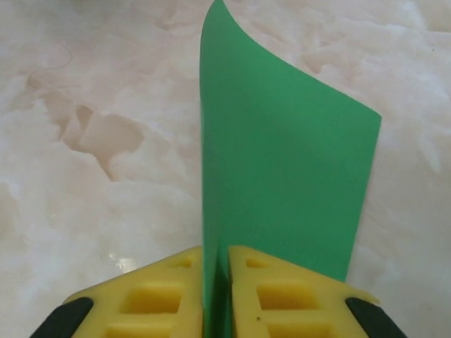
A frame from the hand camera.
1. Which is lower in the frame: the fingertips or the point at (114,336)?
In the frame, the point at (114,336) appears lower than the fingertips.
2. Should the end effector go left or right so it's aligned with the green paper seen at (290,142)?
That's right.
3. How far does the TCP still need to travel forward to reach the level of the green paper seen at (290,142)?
That'd be 6.4 cm.
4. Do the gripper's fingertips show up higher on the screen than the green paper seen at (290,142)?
No.
